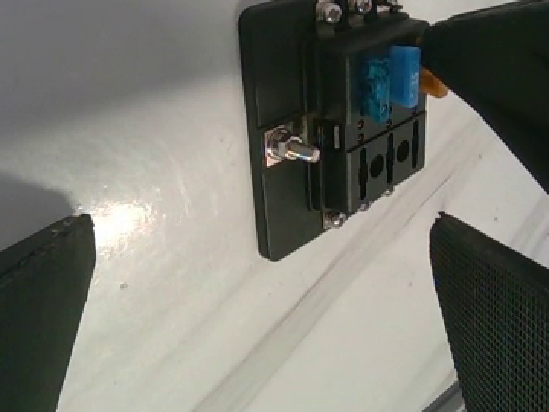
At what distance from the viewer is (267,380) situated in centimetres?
23.3

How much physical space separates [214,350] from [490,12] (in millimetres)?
137

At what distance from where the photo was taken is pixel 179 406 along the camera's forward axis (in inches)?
7.96

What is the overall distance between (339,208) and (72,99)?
9.6cm

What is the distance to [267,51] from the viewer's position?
0.172 m

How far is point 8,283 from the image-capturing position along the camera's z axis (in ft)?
0.340

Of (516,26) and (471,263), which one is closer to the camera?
(471,263)

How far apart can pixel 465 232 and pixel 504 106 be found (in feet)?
0.194

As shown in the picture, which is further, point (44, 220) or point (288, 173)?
point (288, 173)

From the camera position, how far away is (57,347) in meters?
0.128

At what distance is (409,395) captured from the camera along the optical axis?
0.332 meters

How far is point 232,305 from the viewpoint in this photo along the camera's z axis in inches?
8.05

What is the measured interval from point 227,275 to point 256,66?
0.069m

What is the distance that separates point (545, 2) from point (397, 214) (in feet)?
0.401

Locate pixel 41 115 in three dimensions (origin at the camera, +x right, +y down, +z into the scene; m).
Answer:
(-0.054, -0.021, 0.135)

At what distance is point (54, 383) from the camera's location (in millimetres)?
127

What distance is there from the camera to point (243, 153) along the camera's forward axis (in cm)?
18.5

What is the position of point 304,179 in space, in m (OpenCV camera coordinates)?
(0.010, -0.009, 0.201)

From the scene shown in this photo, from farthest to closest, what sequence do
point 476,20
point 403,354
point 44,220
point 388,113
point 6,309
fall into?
point 403,354 > point 388,113 > point 476,20 > point 44,220 > point 6,309

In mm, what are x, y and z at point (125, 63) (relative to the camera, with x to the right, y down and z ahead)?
(-37, -36, 146)

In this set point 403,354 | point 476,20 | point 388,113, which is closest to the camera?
point 476,20

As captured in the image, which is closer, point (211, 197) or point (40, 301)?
point (40, 301)

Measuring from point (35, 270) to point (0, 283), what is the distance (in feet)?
0.047
